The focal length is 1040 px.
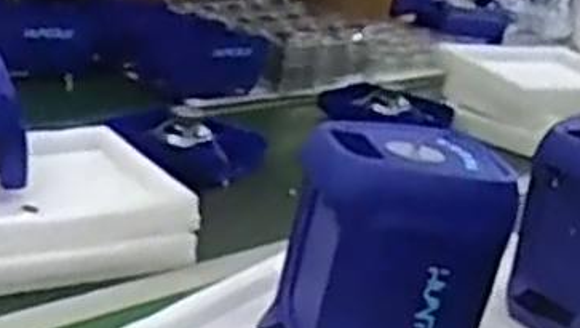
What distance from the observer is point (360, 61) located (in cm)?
227.4

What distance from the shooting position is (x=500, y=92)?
215.5 centimetres

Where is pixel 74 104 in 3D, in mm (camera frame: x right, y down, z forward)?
(-465, -128, 2216)

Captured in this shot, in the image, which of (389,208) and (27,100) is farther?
(27,100)

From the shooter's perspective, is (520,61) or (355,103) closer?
(355,103)

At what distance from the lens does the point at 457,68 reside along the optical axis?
2205 millimetres

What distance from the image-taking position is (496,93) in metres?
2.163

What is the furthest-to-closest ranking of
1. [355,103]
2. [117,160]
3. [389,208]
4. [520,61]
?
[520,61] → [355,103] → [117,160] → [389,208]

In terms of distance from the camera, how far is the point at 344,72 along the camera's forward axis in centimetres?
229.1

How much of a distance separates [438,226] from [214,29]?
1514 millimetres

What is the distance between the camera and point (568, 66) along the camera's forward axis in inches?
95.86

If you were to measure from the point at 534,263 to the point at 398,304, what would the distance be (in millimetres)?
407

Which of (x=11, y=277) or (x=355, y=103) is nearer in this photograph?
(x=11, y=277)

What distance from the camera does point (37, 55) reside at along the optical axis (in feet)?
7.125

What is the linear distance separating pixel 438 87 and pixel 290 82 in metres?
0.327

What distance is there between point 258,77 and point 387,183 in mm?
1280

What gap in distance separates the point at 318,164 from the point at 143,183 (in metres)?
0.517

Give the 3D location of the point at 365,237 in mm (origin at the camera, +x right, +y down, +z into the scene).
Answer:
(63, 62, 880)

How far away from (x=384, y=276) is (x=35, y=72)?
4.846ft

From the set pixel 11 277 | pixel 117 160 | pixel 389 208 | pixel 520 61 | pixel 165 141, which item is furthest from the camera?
pixel 520 61

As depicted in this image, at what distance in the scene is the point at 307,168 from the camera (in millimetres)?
944

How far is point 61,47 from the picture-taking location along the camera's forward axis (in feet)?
7.119

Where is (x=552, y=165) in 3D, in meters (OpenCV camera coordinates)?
(0.307, 0.002, 1.236)
